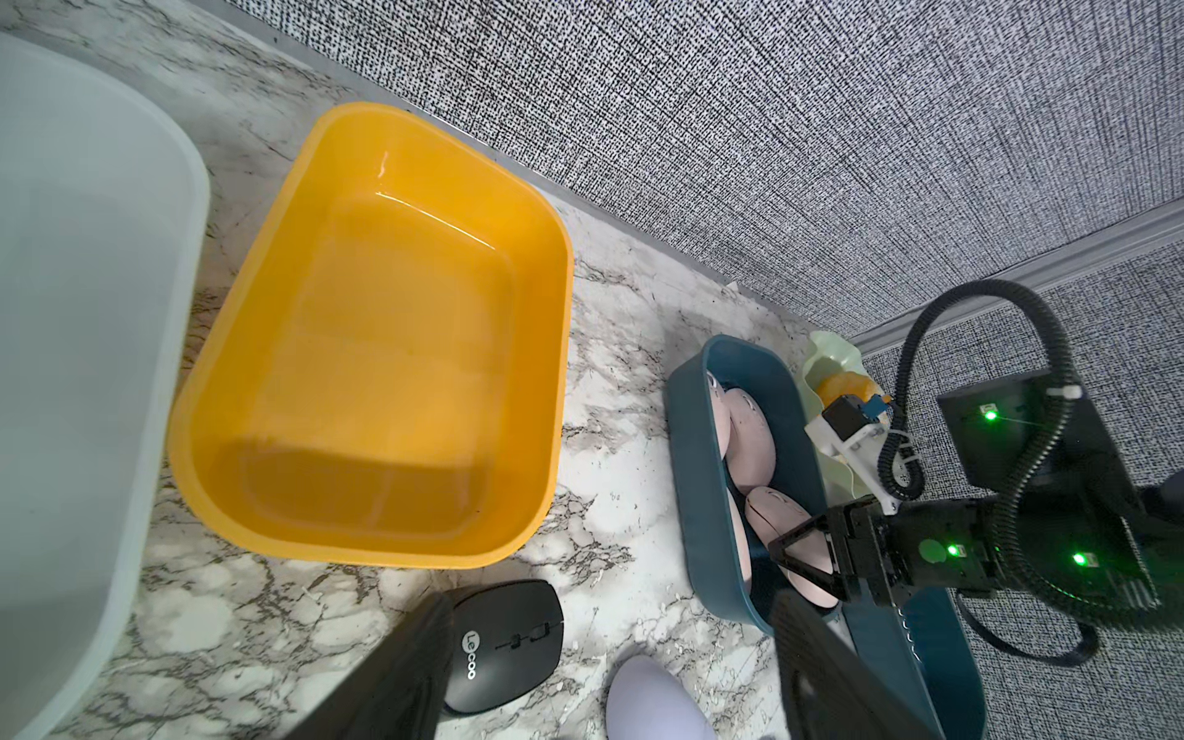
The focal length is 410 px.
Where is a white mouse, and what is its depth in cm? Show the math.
Pixel: (750, 456)
Edges: (749, 395), (751, 490)
Apparent size = √((751 - 749)² + (490 - 395)²) = 95 px
Physical size ≈ 8.9 cm
Depth = focal length · physical size / apparent size = 410 · 8.9 / 95 = 38.4 cm
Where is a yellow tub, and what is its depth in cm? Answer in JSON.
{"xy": [367, 412], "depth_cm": 24.3}
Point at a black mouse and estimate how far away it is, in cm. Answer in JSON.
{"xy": [507, 618], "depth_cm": 23.2}
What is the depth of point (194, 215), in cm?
17.2
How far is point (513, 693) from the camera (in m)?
0.23
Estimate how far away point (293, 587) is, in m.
0.20
